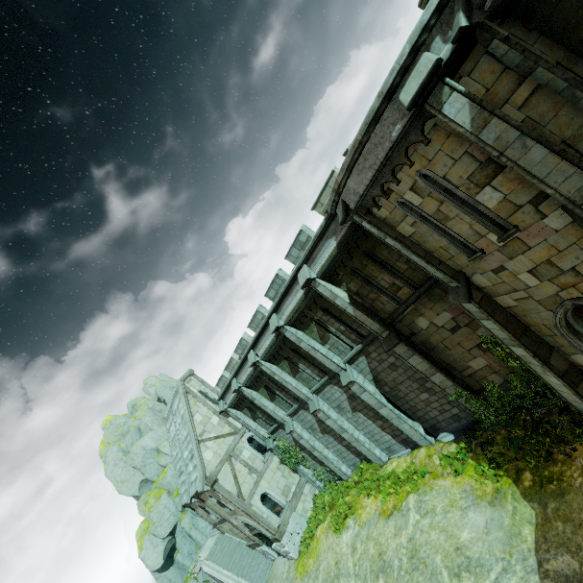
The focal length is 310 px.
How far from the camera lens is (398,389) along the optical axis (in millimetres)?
14567

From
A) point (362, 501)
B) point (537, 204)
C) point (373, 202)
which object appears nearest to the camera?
point (537, 204)

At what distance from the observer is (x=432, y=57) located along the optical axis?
18.2 ft

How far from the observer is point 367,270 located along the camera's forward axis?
1233cm

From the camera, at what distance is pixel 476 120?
5931 millimetres

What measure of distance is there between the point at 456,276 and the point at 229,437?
64.9 ft

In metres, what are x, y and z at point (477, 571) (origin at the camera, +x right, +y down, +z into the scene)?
(5.53, 8.30, 8.95)

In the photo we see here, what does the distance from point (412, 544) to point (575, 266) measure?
1138cm

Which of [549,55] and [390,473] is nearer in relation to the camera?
[549,55]

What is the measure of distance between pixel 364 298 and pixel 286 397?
383 inches

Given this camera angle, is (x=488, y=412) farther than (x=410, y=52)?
Yes

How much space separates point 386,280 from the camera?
12196mm

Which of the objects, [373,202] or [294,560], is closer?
[373,202]

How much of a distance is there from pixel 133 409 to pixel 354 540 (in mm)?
40917

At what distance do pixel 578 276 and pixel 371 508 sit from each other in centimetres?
1427

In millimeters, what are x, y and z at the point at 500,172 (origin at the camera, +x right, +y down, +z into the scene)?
(4440, -2521, 6455)

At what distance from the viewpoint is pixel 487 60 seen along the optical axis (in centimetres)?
572

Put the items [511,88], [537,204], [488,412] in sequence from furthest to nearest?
1. [488,412]
2. [537,204]
3. [511,88]

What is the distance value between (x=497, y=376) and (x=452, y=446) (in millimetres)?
4231

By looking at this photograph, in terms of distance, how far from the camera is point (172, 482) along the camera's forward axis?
31.9m

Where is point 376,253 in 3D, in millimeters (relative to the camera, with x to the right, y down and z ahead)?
(3298, -1476, 11759)

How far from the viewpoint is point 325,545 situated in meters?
17.4

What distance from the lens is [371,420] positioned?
16538 mm
